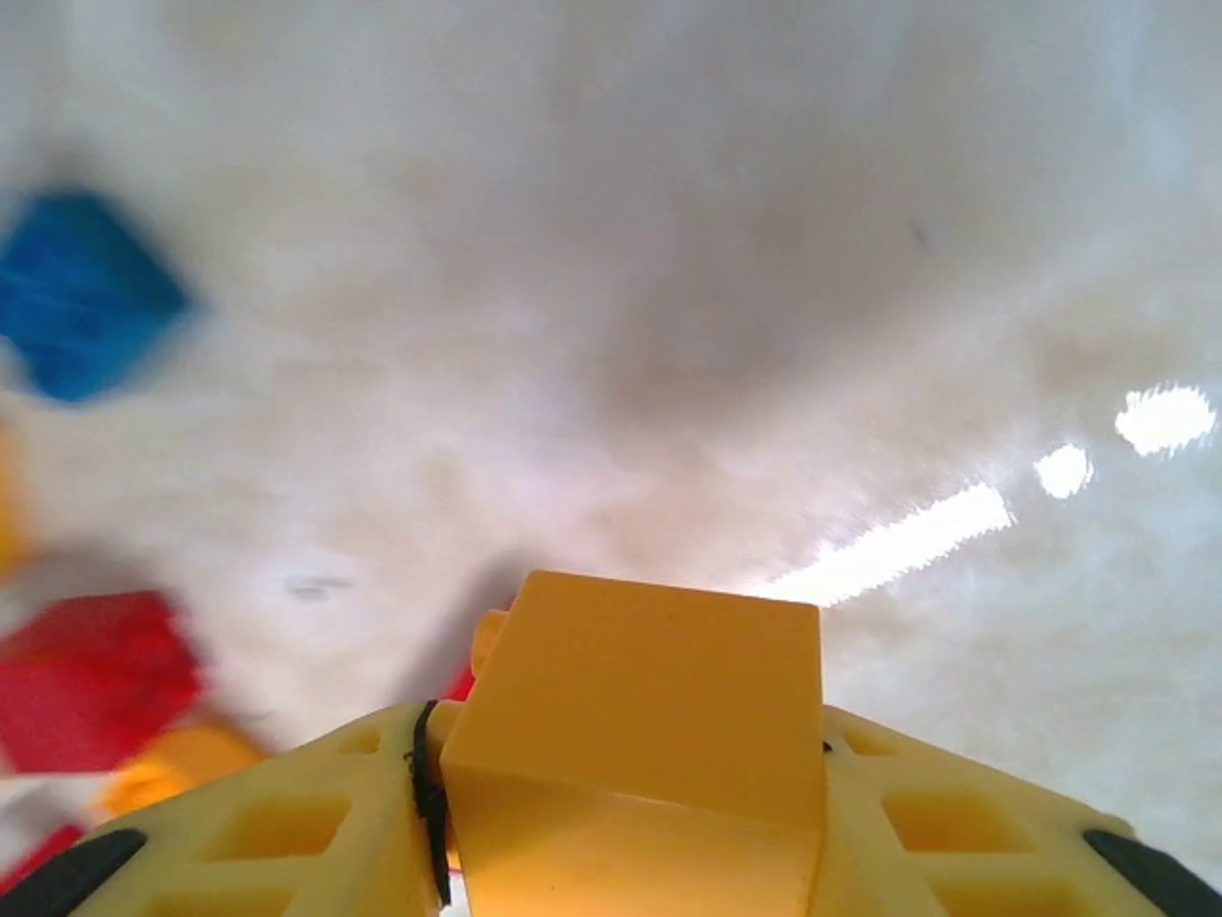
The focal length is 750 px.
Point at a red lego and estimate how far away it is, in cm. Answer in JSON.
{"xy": [100, 673], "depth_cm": 16.9}
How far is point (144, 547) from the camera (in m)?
0.19
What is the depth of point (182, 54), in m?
0.14
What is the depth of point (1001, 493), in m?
0.14
